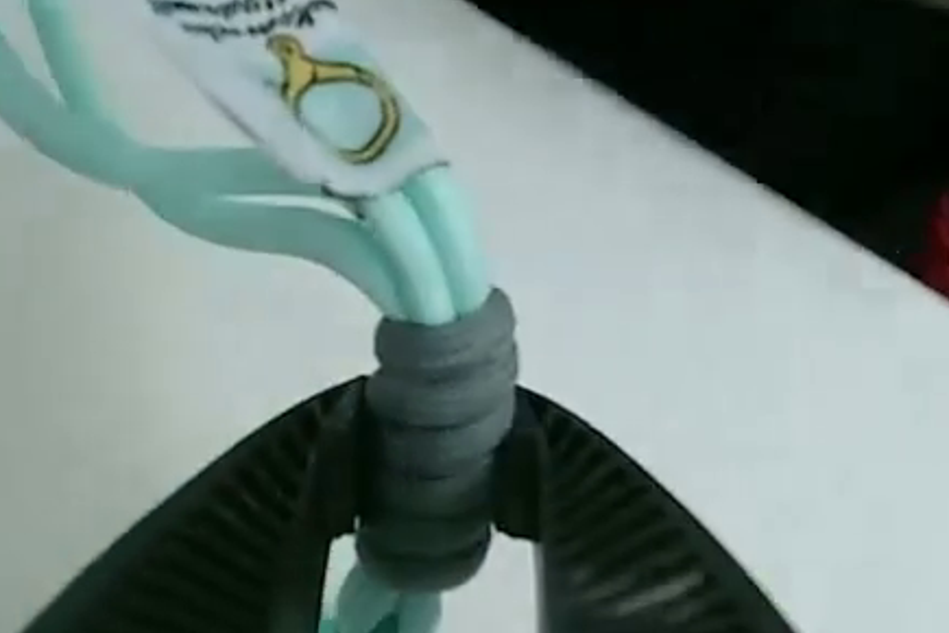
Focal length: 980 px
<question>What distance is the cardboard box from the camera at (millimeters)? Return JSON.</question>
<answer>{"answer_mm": null}</answer>
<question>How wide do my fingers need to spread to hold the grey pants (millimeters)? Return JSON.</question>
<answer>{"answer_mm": null}</answer>
